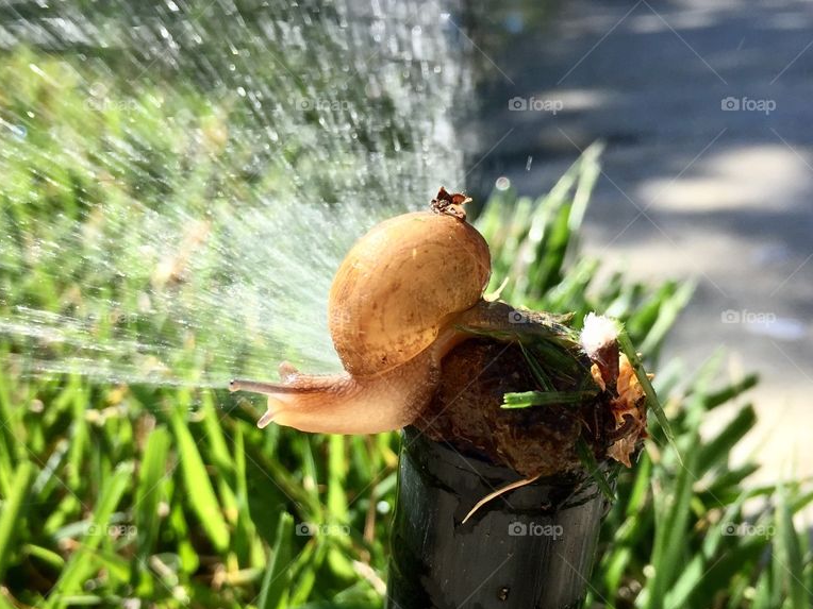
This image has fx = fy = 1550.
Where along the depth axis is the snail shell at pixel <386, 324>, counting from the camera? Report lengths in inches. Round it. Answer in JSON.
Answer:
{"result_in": 6}
